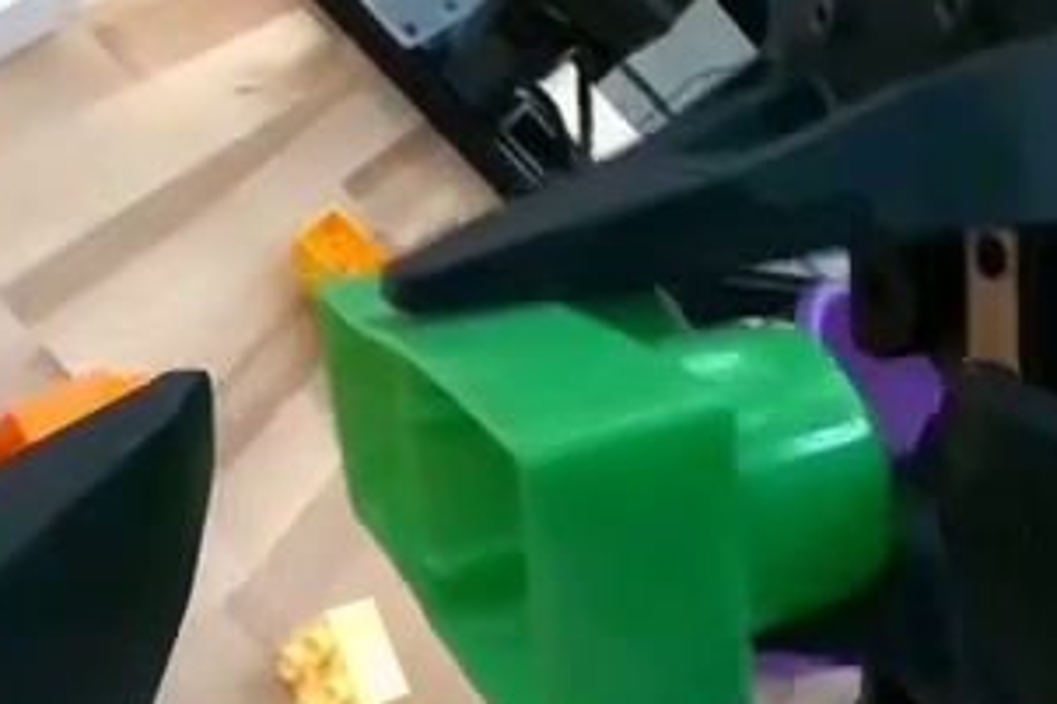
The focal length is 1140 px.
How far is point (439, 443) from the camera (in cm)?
10.3
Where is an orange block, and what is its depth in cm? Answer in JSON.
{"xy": [330, 236], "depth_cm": 48.6}
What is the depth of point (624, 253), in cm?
11.7
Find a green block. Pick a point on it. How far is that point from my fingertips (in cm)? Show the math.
Where the fingertips would meet: pixel (573, 411), depth ≈ 11.0 cm
Green block: pixel (610, 464), depth ≈ 8.6 cm
Forward = object depth - fingertip depth = 8.6 - 11.0 = -2.4 cm
Right of the fingertips ≈ 0.1 cm
Down from the fingertips ≈ 0.0 cm
Distance = √(forward² + right² + down²) = √((-2.4)² + 0.1² + 0.0²) = 2.4 cm
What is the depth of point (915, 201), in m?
0.120
